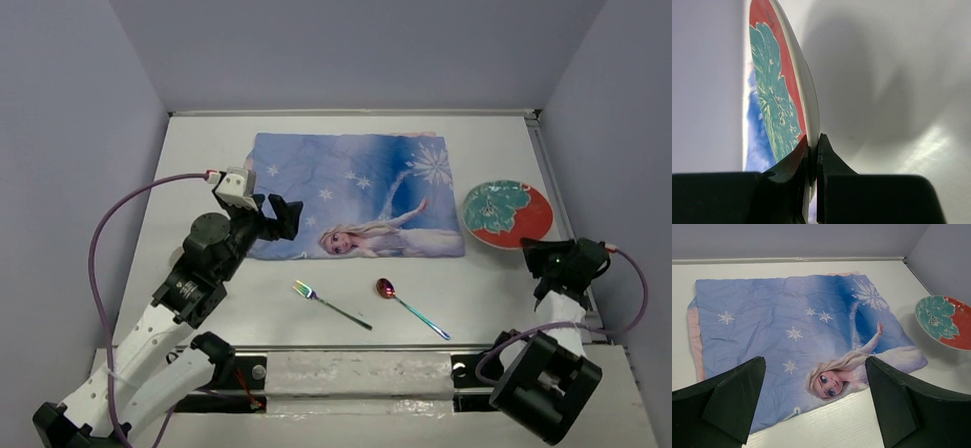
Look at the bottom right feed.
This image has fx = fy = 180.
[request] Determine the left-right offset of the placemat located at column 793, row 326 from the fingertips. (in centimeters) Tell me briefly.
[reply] Roughly 6.9 cm left.
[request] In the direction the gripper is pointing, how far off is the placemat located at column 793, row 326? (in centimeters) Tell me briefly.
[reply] Close to 24.3 cm.
